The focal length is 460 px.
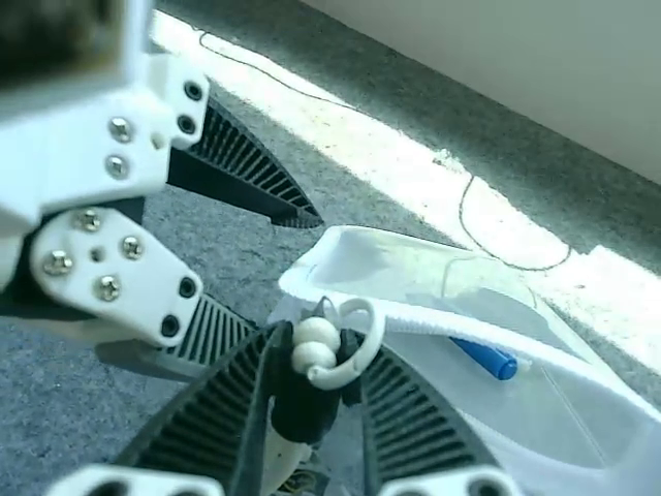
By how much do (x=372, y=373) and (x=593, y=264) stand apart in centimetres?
32.1

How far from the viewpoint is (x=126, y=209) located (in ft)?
0.349

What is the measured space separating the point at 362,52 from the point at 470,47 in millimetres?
113

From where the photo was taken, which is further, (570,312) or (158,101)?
(570,312)

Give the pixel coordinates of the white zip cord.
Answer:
(362,321)

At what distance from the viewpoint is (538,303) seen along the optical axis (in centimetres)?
32.9

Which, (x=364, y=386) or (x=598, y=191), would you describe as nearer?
(x=364, y=386)

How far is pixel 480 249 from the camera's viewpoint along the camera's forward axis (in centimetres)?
35.5

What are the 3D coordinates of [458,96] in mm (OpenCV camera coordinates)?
(118, -156, 480)

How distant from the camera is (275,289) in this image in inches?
11.92

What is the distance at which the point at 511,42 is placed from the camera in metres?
0.442

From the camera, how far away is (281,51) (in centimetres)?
47.8

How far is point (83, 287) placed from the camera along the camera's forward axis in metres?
0.093

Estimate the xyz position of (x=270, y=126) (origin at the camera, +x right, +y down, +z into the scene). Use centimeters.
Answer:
(-6.3, -10.6, 40.3)

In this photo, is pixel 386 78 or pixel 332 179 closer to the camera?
pixel 332 179

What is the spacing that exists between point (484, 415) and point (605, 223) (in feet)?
0.741

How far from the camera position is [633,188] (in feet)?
1.415

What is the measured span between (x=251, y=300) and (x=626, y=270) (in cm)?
28.8
